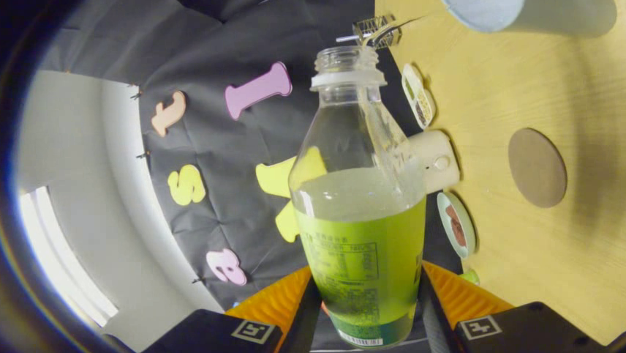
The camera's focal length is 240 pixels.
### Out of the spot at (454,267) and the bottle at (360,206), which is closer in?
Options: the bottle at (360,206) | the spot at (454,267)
the bottle at (360,206)

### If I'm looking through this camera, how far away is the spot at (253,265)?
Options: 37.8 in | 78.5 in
37.8 in

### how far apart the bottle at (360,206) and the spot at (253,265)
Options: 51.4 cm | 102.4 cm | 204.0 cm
102.4 cm

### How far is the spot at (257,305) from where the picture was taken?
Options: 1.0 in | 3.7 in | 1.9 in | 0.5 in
3.7 in

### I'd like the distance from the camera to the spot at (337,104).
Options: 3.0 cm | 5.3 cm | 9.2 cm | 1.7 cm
9.2 cm

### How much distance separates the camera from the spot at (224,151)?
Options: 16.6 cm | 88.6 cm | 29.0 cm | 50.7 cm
88.6 cm

